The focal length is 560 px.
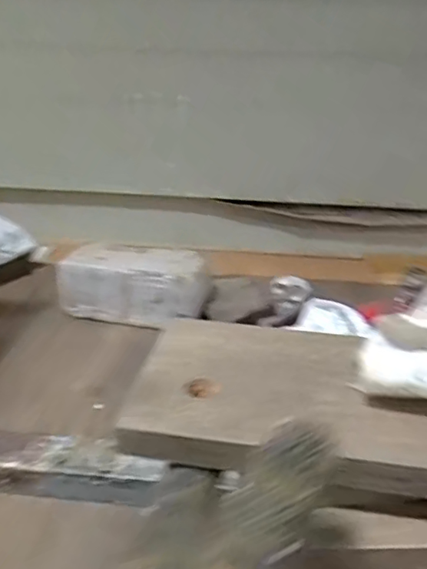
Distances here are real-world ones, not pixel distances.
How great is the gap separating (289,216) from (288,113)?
0.31m

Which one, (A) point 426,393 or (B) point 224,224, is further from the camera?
(B) point 224,224

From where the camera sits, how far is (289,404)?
0.23 m

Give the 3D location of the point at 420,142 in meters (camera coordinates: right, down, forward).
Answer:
(0.533, -0.365, 1.446)

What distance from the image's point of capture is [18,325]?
866mm

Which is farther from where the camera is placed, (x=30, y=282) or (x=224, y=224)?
(x=224, y=224)

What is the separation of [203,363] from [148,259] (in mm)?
642

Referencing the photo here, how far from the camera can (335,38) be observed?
1.11 meters

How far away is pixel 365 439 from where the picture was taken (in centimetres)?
21.2

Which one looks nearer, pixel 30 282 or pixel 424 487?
pixel 424 487

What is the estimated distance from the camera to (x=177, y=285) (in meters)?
0.84

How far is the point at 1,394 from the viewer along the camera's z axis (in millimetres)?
779

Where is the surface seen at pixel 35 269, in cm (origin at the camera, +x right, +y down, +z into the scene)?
(-34.6, -2.8, 108.1)

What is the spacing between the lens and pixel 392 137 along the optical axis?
1.44m

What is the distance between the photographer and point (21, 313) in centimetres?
88.2

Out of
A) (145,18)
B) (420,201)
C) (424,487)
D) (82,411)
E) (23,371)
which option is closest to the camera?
(424,487)

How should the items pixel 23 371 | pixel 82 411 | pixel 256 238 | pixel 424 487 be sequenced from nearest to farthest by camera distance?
pixel 424 487, pixel 82 411, pixel 23 371, pixel 256 238

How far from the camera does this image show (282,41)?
1.15 metres

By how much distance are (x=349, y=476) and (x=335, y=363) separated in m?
0.07

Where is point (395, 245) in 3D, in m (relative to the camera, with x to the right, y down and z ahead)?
(0.416, -0.089, 1.274)

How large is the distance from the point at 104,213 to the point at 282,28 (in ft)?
1.80

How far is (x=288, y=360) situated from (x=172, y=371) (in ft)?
0.18

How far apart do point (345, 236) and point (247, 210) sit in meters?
0.24
